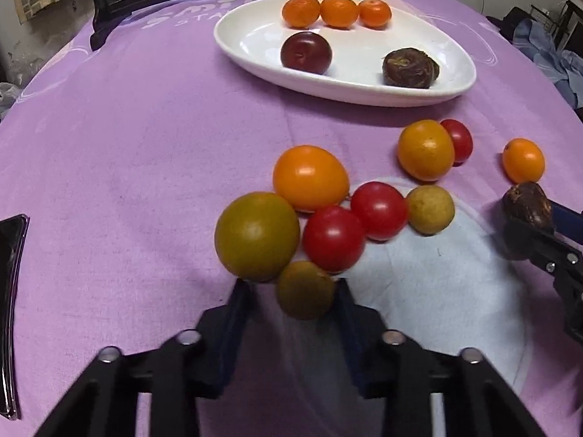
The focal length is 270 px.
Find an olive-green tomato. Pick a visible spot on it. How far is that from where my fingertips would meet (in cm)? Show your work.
Where the fingertips would meet: at (289, 290), depth: about 13.1 cm
Olive-green tomato: at (256, 236), depth: about 10.5 cm
Ahead = object depth - fingertip depth = 10.5 - 13.1 = -2.6 cm
Right of the fingertips: about -1.2 cm
Down from the fingertips: about -2.8 cm
Total distance = sqrt(ahead^2 + right^2 + down^2) = sqrt((-2.6)^2 + (-1.2)^2 + (-2.8)^2) = 4.0 cm
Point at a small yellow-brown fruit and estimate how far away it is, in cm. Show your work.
Position in the image: (305, 289)
Opposite edges: (281, 274), (328, 311)
Span in pixels = sqrt((328 - 281)^2 + (311 - 274)^2) = 60 px
Actual span: about 2.5 cm
Distance from the camera = focal length * actual span / span in pixels = 270 * 2.5 / 60 = 11.2 cm
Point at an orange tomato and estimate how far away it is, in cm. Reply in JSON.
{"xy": [310, 178], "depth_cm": 12.4}
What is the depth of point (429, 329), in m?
0.116
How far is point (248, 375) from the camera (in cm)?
10.7
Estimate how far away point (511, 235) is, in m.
0.115
